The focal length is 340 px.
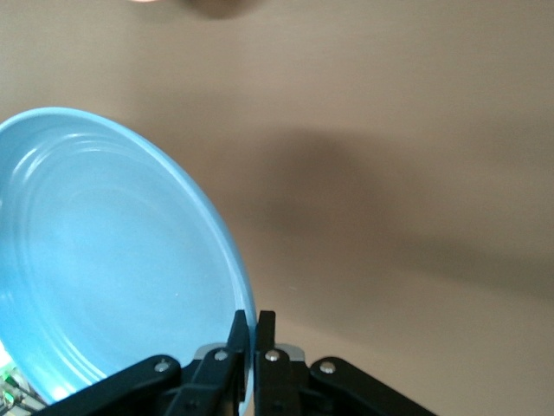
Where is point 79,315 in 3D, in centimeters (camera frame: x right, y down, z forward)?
(-11.5, 6.1, 19.0)

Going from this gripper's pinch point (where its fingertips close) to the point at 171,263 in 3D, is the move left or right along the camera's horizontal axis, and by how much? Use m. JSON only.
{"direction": "left", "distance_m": 0.040}

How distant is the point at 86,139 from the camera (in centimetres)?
15.3

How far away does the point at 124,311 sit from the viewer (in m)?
0.179

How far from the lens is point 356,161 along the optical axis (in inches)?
10.71

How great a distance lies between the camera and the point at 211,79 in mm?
302

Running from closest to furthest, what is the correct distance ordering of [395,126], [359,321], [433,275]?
[395,126], [433,275], [359,321]

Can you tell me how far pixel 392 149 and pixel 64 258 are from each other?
229 millimetres

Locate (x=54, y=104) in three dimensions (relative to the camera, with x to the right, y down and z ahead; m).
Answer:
(-0.275, -0.129, 0.407)

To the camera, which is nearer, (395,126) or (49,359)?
(49,359)

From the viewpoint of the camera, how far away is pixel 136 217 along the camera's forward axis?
15.8cm

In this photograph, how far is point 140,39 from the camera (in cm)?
31.9

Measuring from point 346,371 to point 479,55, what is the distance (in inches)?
8.35

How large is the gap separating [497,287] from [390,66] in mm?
187

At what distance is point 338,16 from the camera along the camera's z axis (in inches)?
9.41

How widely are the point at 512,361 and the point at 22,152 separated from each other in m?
0.372

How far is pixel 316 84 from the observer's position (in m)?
0.263

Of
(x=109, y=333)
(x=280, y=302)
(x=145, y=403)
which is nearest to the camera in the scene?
(x=145, y=403)

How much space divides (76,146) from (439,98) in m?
0.224

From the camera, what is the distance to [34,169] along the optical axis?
16.7 cm

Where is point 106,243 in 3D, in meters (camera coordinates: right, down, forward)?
(-0.088, 0.018, 0.170)

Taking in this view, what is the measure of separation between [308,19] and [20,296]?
10.39 inches

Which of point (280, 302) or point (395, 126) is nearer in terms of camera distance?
point (395, 126)

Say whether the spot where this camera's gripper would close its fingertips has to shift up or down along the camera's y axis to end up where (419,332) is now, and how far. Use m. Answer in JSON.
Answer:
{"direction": "down", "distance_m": 0.052}

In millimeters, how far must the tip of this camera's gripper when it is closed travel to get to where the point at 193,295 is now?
36

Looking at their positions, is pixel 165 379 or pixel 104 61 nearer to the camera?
pixel 165 379

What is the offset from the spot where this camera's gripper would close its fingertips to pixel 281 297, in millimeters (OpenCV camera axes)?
(14, 35, 197)
